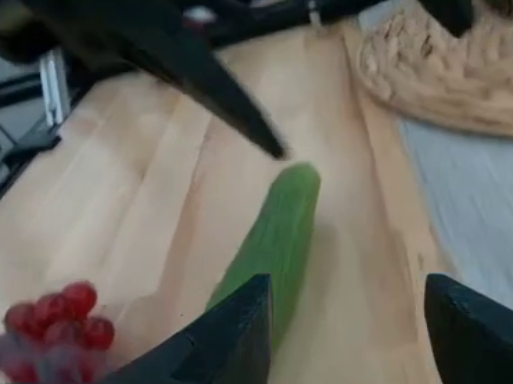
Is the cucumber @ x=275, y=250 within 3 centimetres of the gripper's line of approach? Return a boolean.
False
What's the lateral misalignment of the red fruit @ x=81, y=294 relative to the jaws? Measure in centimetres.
Left: 12.9 centimetres
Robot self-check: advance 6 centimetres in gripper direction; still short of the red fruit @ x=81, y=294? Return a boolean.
True
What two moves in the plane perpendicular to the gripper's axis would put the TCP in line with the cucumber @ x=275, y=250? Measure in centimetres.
Left: 2.9 centimetres / down: 3.7 centimetres
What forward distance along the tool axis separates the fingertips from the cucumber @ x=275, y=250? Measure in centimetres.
10.2 centimetres
